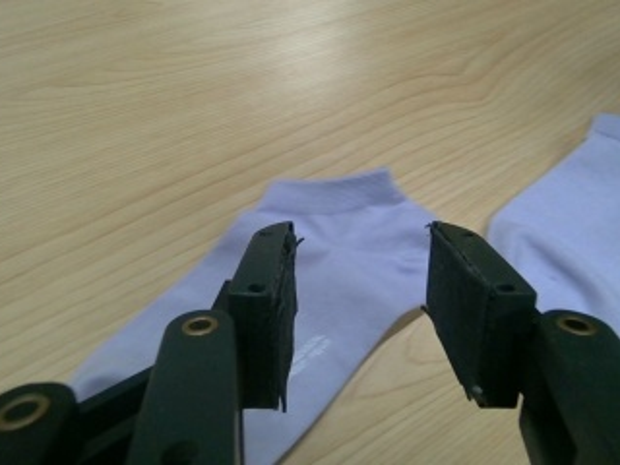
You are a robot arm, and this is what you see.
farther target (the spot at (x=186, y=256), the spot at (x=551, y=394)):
The spot at (x=186, y=256).
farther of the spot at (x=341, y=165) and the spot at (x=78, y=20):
The spot at (x=78, y=20).
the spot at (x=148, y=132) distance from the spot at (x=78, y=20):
12 cm.
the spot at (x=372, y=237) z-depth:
20 cm.
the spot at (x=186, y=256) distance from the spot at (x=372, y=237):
9 cm.
